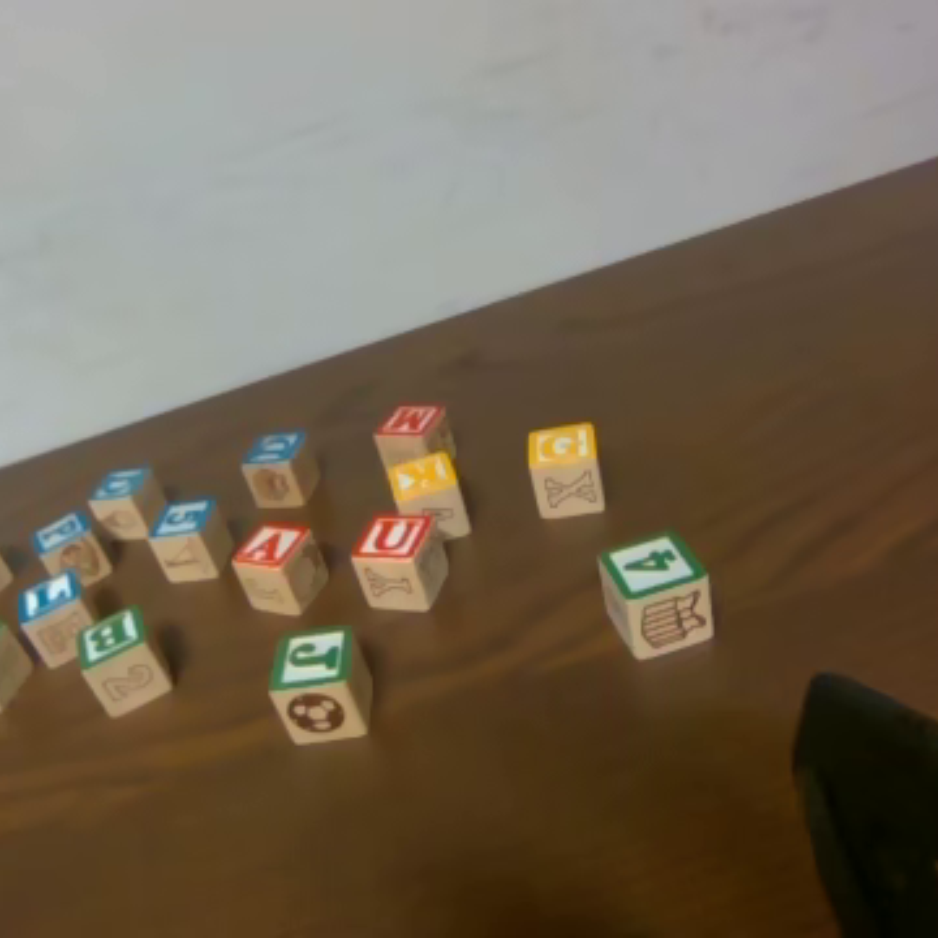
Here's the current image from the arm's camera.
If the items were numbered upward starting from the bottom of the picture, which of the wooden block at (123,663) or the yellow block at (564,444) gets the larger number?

the yellow block

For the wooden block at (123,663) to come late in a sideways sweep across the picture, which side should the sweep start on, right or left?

right

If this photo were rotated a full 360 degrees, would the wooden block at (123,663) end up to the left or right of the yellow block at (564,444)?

left

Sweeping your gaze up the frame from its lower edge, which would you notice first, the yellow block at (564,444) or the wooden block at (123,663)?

the wooden block

